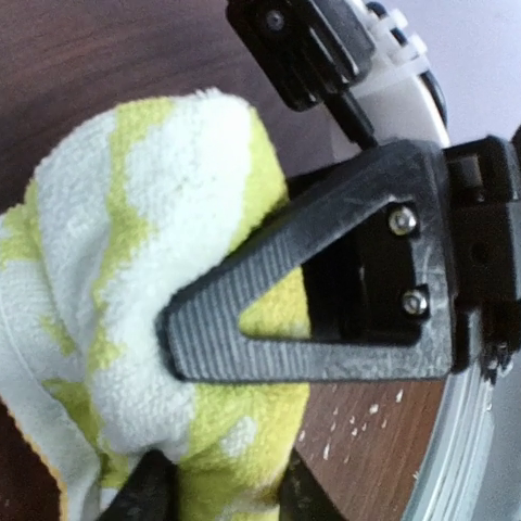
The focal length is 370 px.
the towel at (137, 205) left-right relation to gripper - Left.
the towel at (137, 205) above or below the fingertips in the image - Above.
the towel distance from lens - 6.1 cm.
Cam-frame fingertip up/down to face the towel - Up.
